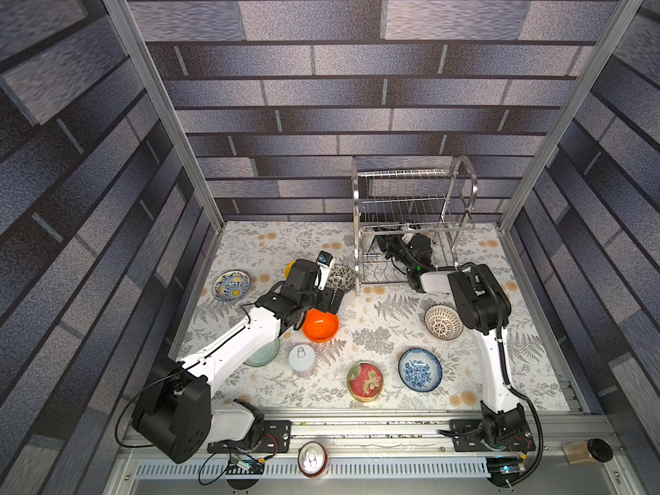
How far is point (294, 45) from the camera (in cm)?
79.0
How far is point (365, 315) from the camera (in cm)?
97.5
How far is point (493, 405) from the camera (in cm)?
65.7
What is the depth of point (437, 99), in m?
0.902
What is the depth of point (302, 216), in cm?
125.1
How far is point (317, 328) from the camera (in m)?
0.920
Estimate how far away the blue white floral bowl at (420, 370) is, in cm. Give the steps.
Physical span ≈ 11.6 cm
Endpoints: (411, 389), (429, 350)
Apparent span = √((429 − 411)² + (389 − 350)²) = 43 px
Focal length ≈ 300 px
Distance = focal length × physical span / apparent span = 300 × 11.6 / 43 = 80.9 cm
